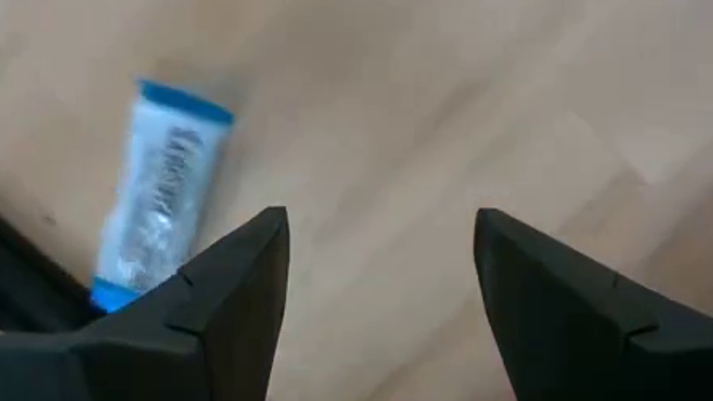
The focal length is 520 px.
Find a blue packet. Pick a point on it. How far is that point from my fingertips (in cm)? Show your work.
Where the fingertips would meet: at (388, 235), depth ~ 11.0 cm
Blue packet: at (159, 200), depth ~ 17.2 cm
Forward = object depth - fingertip depth = 17.2 - 11.0 = 6.2 cm
Right of the fingertips ~ -7.1 cm
Down from the fingertips ~ -0.1 cm
Straight-line distance = sqrt(forward**2 + right**2 + down**2) = sqrt(6.2**2 + (-7.1)**2 + (-0.1)**2) = 9.4 cm
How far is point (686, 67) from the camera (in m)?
0.167
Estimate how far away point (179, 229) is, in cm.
17.7
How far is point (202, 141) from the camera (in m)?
0.168
